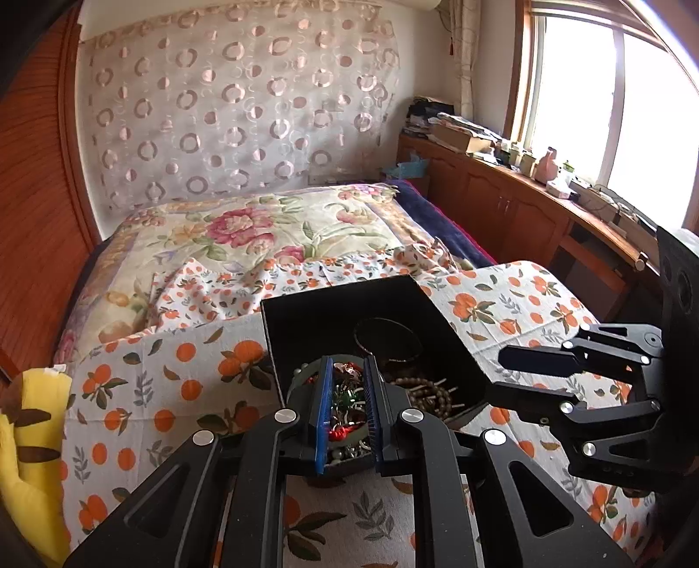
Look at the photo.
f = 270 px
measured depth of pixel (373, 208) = 44 in.
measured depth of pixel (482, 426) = 7 in.
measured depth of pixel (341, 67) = 54 in.
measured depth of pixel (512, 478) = 2 in.
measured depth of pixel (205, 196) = 65 in.
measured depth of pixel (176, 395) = 7 in.
